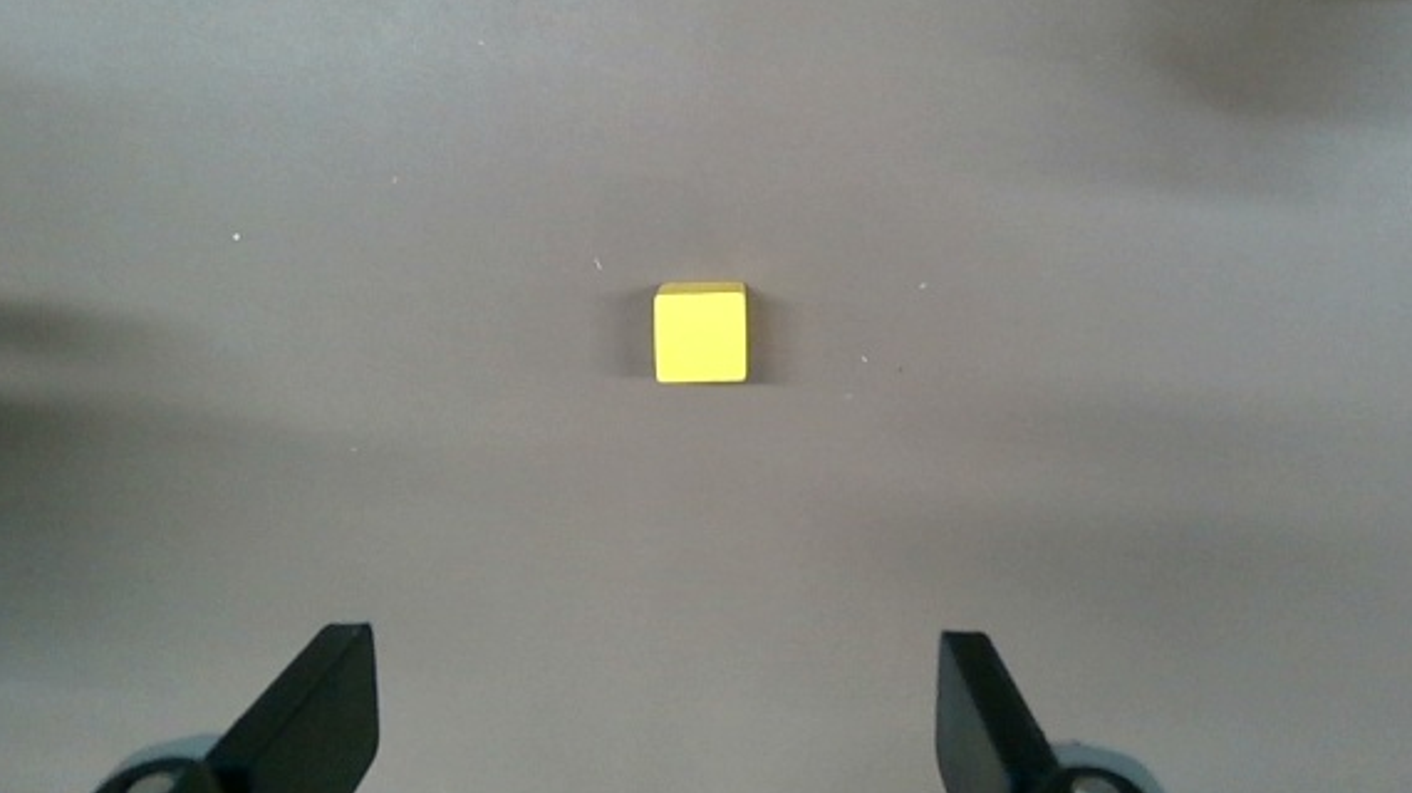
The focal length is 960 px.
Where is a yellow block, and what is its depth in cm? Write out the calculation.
Pixel: (699, 315)
Endpoints: (701, 283), (701, 382)
Size in pixels = 382 − 283 = 99 px
Physical size ≈ 5.4 cm
Depth = focal length × physical size / size in pixels = 960 × 5.4 / 99 = 52.4 cm
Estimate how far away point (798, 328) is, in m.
0.570
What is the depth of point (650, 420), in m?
0.584
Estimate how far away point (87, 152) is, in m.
0.573
